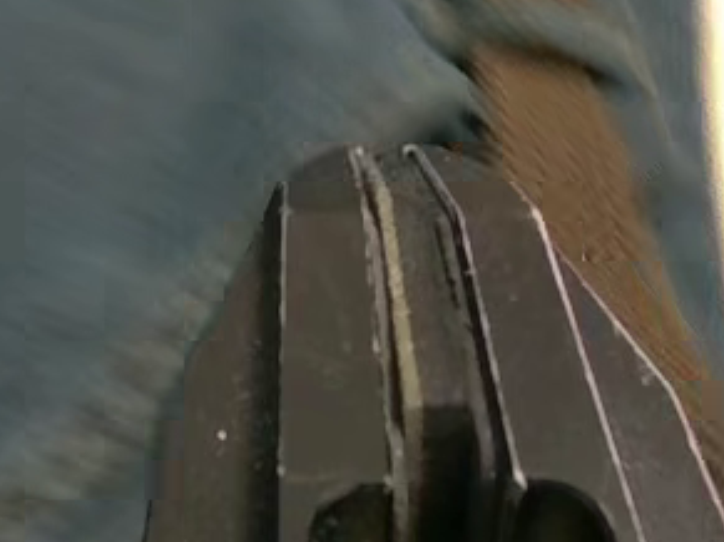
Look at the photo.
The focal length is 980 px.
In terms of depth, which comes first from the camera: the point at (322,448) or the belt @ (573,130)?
The point at (322,448), by the look of it.

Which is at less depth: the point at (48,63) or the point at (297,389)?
The point at (297,389) is closest.

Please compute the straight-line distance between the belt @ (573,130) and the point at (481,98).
~21 millimetres

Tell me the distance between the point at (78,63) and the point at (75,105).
Roughly 10 millimetres.

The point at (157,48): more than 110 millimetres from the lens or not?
yes

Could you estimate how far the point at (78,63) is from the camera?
Somewhere near 186 millimetres.

